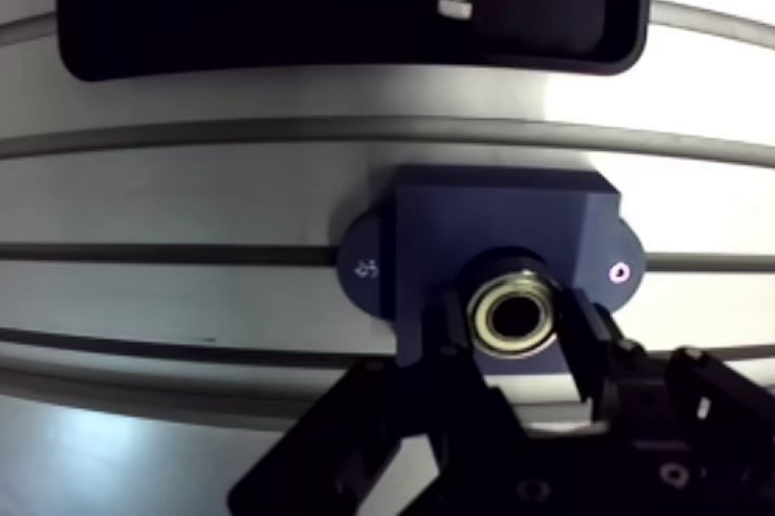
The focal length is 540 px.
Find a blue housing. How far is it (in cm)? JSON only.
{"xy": [445, 221], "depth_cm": 17.3}
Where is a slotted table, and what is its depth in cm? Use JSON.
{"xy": [767, 200], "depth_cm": 19.5}
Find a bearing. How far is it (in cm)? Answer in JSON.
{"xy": [515, 311], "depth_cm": 17.5}
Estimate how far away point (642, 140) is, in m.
0.19
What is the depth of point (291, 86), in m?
0.18
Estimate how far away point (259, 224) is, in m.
0.20
